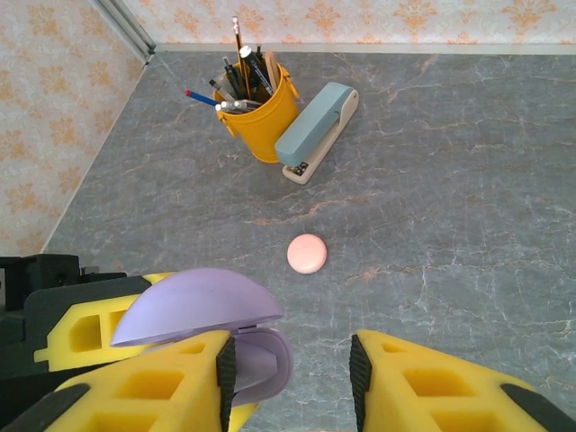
Depth comparison of the point at x=375, y=163 and the point at x=124, y=338: the farther is the point at x=375, y=163.
The worktop at x=468, y=180 is at a depth of 424 mm.
The real-world distance between the point at x=93, y=22 and the worktop at x=468, y=180 is approximately 736 mm.
From the camera's viewpoint, the farther of the point at x=289, y=110 and the point at x=93, y=22 is the point at x=93, y=22.
